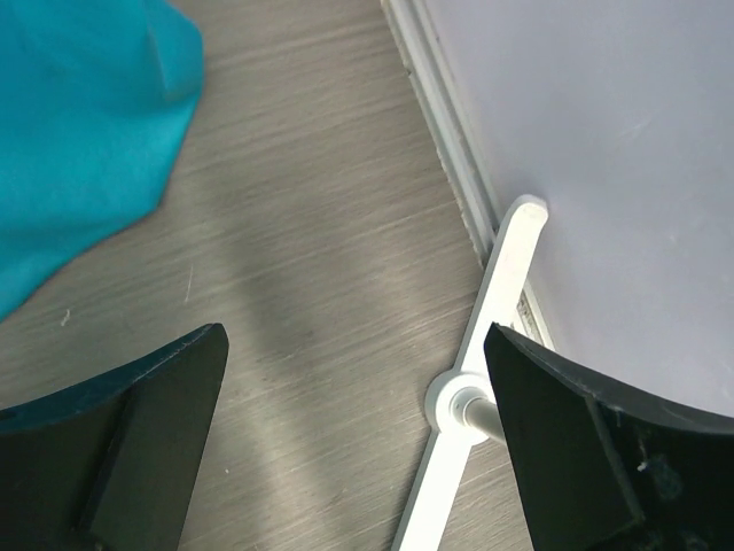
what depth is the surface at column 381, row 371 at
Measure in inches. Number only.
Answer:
14.6
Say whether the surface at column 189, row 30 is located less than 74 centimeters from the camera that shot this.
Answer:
Yes.
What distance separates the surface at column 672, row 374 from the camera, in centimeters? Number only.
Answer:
32.2
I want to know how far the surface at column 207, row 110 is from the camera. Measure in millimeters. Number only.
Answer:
366
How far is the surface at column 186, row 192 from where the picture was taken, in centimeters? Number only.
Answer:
35.8
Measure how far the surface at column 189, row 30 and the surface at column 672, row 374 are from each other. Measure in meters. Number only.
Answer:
0.424
